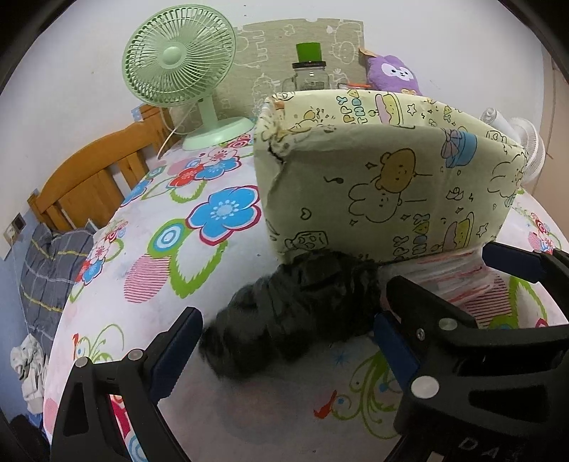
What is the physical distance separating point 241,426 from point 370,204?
135 mm

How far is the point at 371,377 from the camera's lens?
0.10 metres

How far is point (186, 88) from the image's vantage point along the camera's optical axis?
27.8 cm

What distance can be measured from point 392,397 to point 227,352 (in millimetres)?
92

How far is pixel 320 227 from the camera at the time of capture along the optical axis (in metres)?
0.11

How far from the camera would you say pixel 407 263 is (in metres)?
0.14

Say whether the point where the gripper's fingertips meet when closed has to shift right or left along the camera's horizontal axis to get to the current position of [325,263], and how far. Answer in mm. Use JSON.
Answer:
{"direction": "right", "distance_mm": 19}

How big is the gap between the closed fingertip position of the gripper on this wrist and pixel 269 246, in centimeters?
5.8

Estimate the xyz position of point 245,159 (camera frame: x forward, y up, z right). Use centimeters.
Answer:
(31.0, 13.6, -6.3)

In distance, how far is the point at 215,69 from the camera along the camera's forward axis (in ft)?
0.89

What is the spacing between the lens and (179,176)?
1.026 ft

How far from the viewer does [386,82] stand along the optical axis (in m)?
0.37

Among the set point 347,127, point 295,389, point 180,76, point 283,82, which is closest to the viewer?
point 347,127

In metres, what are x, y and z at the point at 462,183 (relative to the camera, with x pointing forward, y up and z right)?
(0.091, 0.037, 0.100)

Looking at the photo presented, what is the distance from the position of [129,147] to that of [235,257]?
0.61 m

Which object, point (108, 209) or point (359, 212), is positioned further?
point (108, 209)

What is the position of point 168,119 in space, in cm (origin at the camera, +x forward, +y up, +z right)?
(46.4, 35.8, -32.7)

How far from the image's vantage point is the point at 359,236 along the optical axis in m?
0.12

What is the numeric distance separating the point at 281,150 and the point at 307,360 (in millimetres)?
106

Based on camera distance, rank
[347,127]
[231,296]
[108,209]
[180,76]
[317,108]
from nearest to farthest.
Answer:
[347,127] < [231,296] < [317,108] < [180,76] < [108,209]

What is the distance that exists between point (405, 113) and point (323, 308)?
231 millimetres

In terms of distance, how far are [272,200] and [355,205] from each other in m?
0.04

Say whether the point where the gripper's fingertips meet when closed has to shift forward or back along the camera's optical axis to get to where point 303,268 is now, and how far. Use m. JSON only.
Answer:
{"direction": "back", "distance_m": 0.029}

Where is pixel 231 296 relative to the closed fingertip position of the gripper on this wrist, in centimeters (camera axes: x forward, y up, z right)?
(1.7, 0.1, -3.8)

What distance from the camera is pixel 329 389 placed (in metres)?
0.10

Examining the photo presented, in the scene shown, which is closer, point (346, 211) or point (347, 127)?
point (347, 127)
